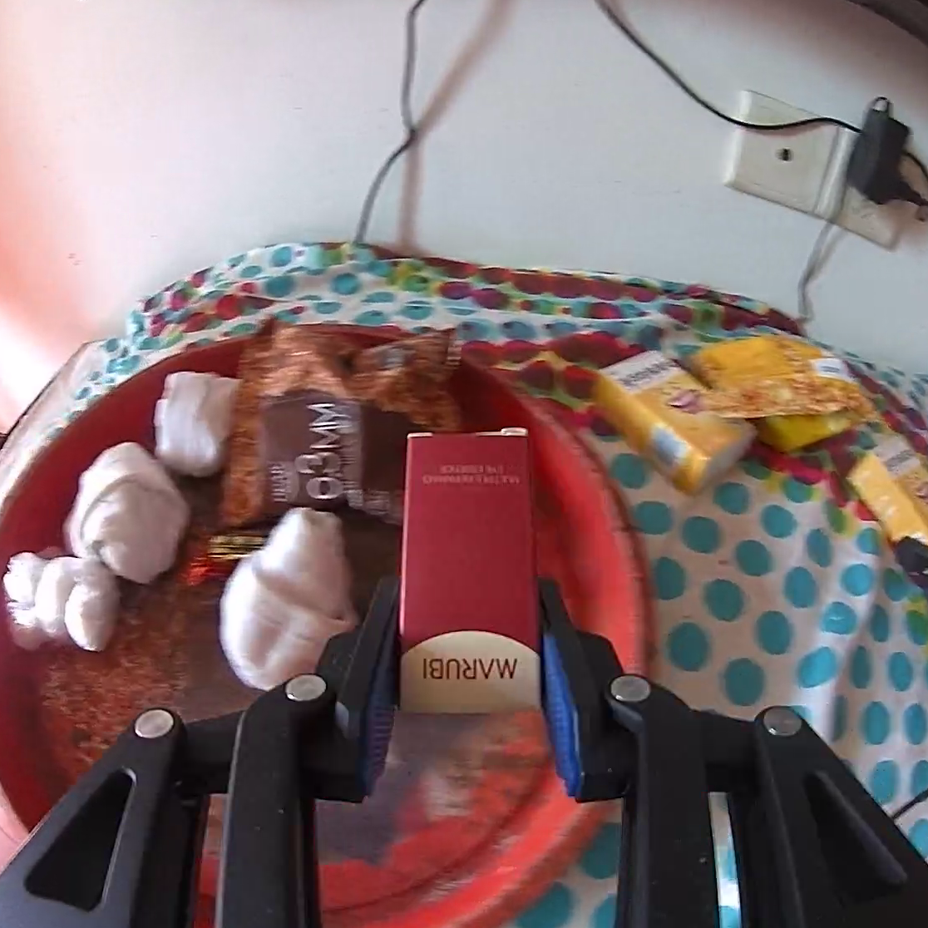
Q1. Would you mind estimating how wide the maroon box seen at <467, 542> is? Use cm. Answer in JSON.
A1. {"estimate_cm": 2.7}

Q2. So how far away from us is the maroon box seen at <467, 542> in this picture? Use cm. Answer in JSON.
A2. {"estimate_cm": 10.3}

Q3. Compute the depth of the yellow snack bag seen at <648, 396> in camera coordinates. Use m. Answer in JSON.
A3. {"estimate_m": 0.276}

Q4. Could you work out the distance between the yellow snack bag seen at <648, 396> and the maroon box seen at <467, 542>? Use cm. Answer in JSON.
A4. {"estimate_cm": 20.8}

